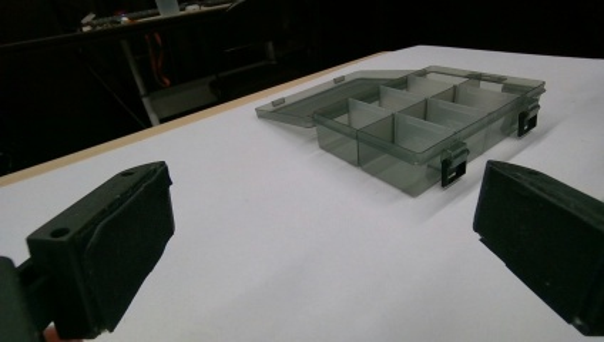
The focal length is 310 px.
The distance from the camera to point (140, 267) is 7.0 cm.
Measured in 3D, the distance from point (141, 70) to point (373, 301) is 165.1 cm.
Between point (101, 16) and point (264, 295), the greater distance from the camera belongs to point (101, 16).
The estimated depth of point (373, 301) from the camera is 17.4 cm.
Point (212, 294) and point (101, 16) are 168.4 cm apart.
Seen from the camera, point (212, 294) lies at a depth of 19.1 cm.
